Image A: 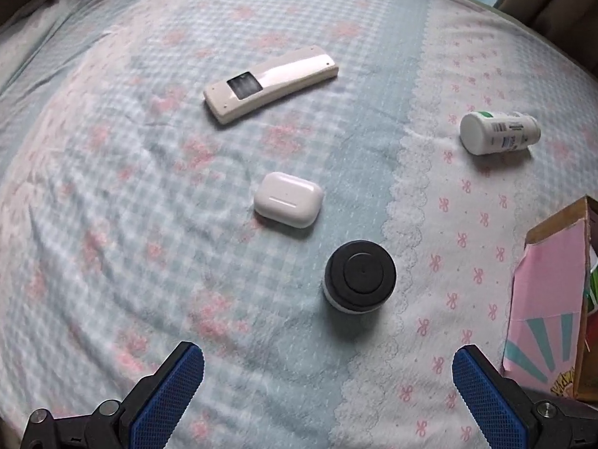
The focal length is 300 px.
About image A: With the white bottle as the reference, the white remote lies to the left in the picture.
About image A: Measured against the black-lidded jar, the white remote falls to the left in the image.
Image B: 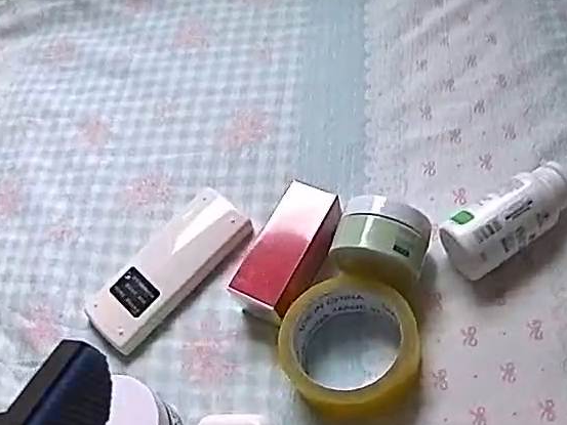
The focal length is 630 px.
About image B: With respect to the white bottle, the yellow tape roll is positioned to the left in the frame.
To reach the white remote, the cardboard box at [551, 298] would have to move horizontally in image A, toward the left.
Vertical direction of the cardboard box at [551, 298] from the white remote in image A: down
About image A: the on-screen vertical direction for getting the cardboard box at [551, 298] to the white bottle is up
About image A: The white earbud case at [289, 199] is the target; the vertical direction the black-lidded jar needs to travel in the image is up.
